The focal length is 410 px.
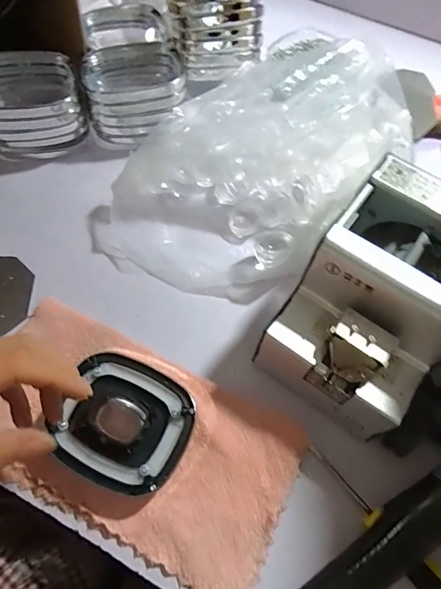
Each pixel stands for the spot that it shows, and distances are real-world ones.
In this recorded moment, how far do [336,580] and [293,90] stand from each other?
481mm

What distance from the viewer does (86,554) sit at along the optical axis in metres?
0.40

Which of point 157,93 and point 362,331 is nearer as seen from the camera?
point 362,331

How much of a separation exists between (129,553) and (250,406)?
0.15 m

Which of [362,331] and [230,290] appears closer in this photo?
[362,331]

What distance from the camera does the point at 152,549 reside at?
0.32 metres

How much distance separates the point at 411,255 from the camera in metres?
0.32

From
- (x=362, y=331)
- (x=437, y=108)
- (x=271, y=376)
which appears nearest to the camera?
(x=362, y=331)

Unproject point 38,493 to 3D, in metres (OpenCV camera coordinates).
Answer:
(-0.150, 0.163, 0.339)

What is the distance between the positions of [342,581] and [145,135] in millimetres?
483

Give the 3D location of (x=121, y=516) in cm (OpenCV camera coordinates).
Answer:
(-8.0, 18.0, 33.4)

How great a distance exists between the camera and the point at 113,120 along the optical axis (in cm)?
48.2

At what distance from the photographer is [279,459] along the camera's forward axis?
362 millimetres

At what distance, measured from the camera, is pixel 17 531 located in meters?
0.40

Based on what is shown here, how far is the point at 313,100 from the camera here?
47.4 cm

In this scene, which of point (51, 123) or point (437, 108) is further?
point (437, 108)

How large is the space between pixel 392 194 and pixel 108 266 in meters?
0.29

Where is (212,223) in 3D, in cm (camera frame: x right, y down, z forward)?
(-1.0, -8.4, 48.2)

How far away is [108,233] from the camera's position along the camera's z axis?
0.46m

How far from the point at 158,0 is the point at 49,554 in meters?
0.69

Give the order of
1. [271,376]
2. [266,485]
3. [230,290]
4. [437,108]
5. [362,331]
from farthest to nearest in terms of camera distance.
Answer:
[437,108], [230,290], [271,376], [266,485], [362,331]

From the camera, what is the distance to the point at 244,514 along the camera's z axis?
340 mm

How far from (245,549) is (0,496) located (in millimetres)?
259
